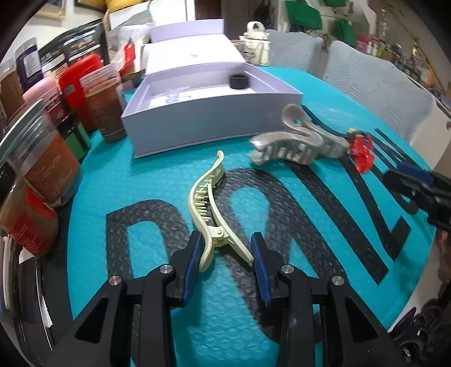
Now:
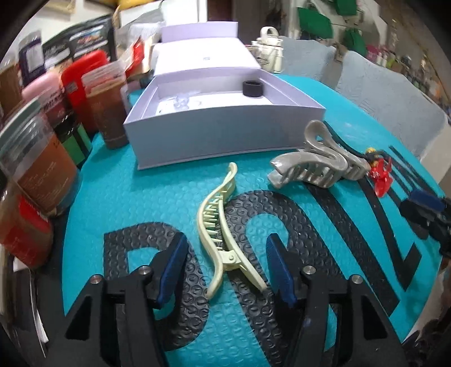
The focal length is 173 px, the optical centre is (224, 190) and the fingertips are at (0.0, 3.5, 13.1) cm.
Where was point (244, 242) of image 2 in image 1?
[228, 211]
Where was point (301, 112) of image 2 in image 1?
[280, 98]
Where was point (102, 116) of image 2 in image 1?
[101, 113]
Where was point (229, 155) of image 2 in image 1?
[216, 140]
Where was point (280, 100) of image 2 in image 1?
[263, 90]
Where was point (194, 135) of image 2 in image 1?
[183, 124]
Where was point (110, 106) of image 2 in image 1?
[107, 104]
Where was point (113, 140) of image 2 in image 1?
[111, 134]
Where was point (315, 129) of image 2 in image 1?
[293, 112]
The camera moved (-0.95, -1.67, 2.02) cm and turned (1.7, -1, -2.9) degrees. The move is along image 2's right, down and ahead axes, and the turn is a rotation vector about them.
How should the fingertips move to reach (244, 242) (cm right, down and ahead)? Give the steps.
Same point in image 1: (228, 211)
Lens distortion: too large to triangulate
Depth by eye ≈ 12.5 cm
Right of the camera = (x − centre x) × depth / focal length = (244 − 224) × 12.5 / 173 = 1.4 cm
Down from the camera = (y − centre y) × depth / focal length = (242 − 190) × 12.5 / 173 = 3.8 cm
From the fingertips = (right, down, depth) − fingertips = (1.4, 3.8, 12.5) − (0.0, 3.5, 13.1) = (1.4, 0.3, -0.6) cm
Between the fingers? yes
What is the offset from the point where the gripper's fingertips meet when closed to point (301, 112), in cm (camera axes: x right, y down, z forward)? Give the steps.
Same point in image 1: (280, 98)
Lens distortion: too large to triangulate
Depth by eye ≈ 16.1 cm
Right of the camera ≈ 8.4 cm
Down from the camera ≈ -8.5 cm
From the fingertips = (right, down, depth) − fingertips = (8.4, -8.5, 16.1) − (0.0, 3.5, 13.1) = (8.4, -12.0, 3.0) cm
Between the fingers? no
